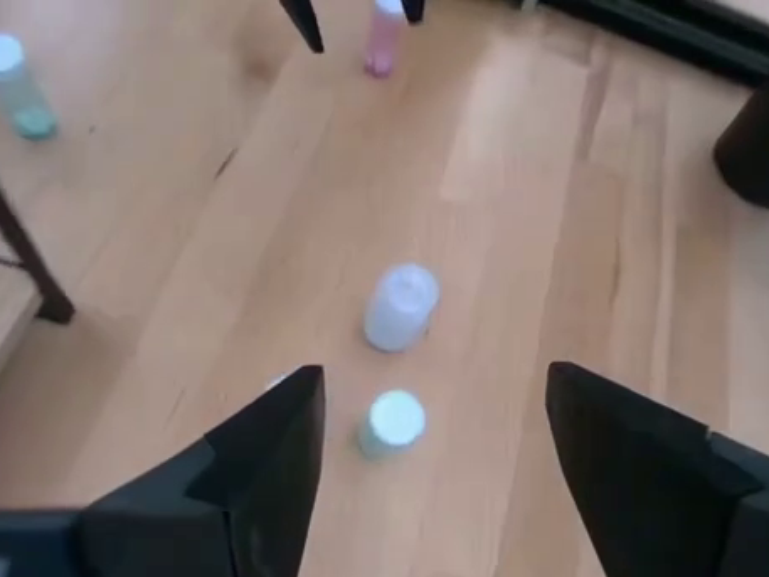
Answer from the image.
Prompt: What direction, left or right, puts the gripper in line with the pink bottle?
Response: left

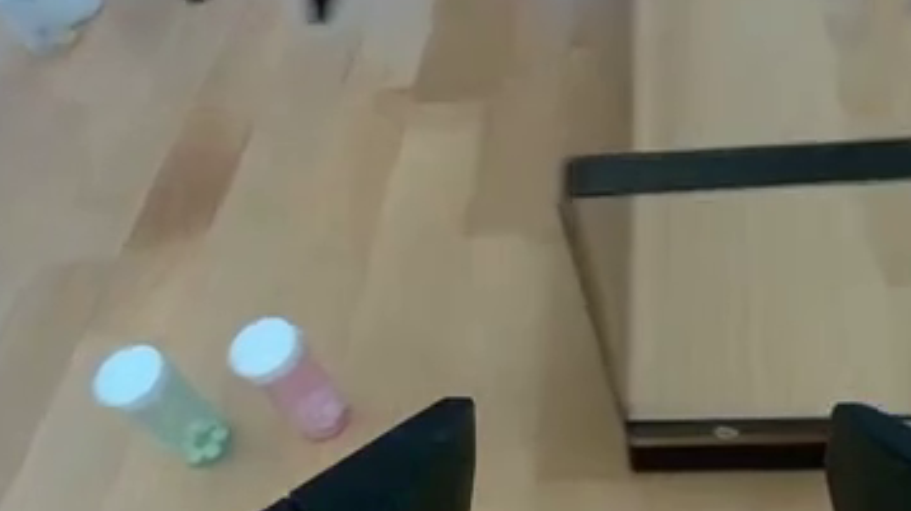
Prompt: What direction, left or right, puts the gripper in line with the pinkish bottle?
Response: left

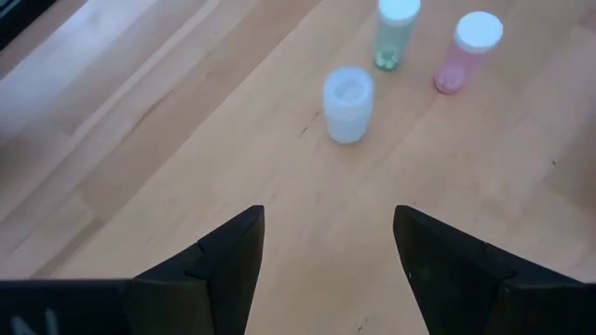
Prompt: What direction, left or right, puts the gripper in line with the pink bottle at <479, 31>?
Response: right

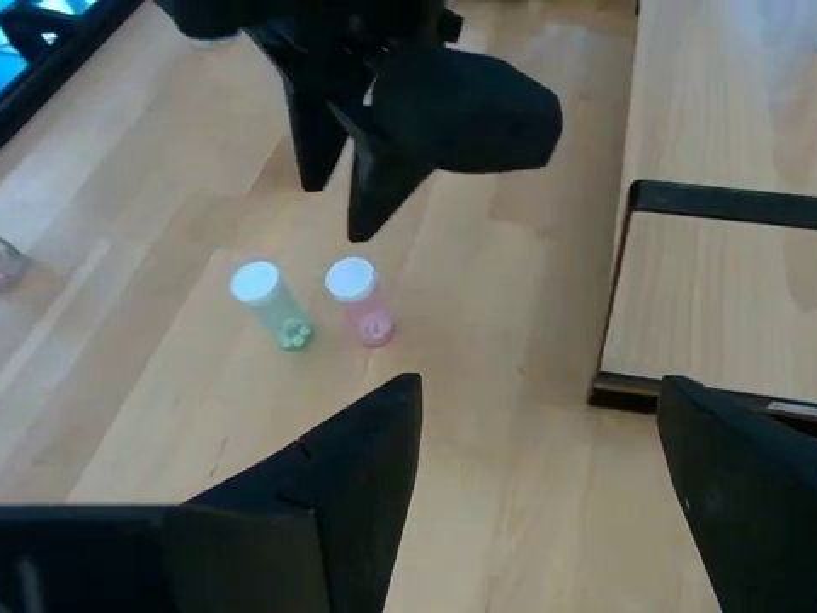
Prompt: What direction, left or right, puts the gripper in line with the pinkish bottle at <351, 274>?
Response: left

